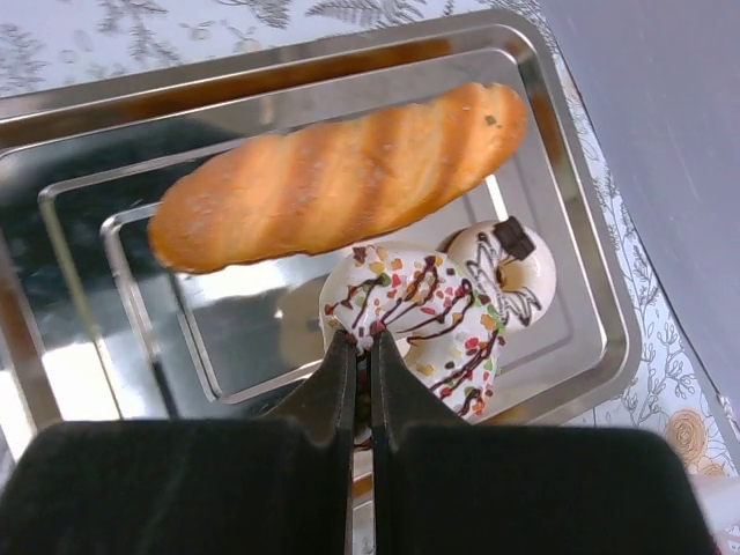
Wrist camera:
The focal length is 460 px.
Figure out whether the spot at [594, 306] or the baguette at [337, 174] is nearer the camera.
The baguette at [337, 174].
